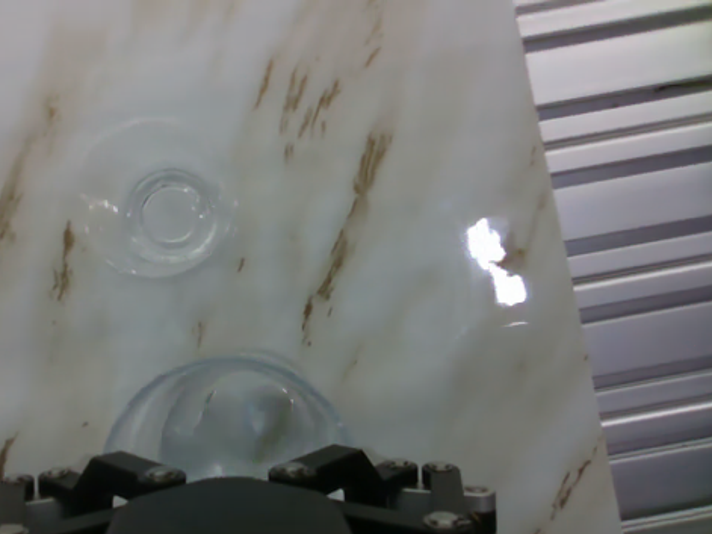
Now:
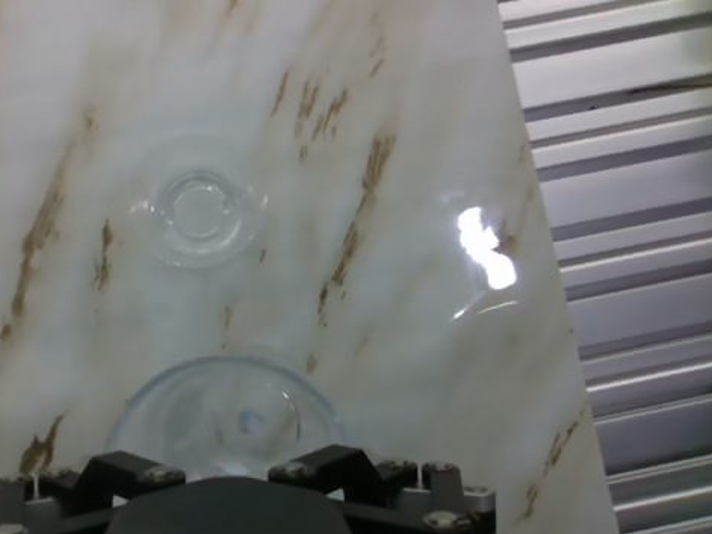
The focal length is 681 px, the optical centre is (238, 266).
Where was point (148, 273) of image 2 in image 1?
[114, 281]
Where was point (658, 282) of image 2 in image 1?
[685, 302]
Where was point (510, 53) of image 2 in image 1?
[522, 42]
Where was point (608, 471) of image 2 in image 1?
[622, 514]
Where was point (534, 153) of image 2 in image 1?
[547, 156]
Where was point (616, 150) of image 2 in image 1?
[639, 154]
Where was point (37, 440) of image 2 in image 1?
out of view
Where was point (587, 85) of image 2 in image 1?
[608, 81]
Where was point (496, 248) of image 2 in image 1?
[500, 263]
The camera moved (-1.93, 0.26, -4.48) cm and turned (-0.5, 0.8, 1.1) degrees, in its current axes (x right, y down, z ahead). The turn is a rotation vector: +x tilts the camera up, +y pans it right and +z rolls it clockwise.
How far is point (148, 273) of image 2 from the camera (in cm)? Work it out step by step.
Same point in image 1: (114, 281)
Lens distortion: small
With the camera's turn undone = (114, 281) rotated by (0.5, -0.8, -1.1) degrees = (104, 278)
Disparity in x = 104 − 148 = -44 px
Pixels from centre = 104 − 238 = -134 px
Depth = (focal length × move right − pixels from centre × move ahead) ÷ disparity = (681 × (-1.93) − (-134) × (-4.48)) ÷ (-44) = (-1314.33 − 600.32) ÷ (-44) = -1914.65 ÷ (-44) = 43.5 cm
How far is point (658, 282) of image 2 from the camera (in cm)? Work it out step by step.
Same point in image 1: (685, 302)
Lens distortion: small
With the camera's turn undone = (685, 302) rotated by (0.5, -0.8, -1.1) degrees = (672, 287)
Disparity in x = 672 − 658 = 14 px
Pixels from centre = 672 − 238 = 434 px
Depth = (focal length × move right − pixels from centre × move ahead) ÷ disparity = (681 × (-1.93) − 434 × (-4.48)) ÷ 14 = (-1314.33 − (-1944.32)) ÷ 14 = 629.99 ÷ 14 = 45.0 cm
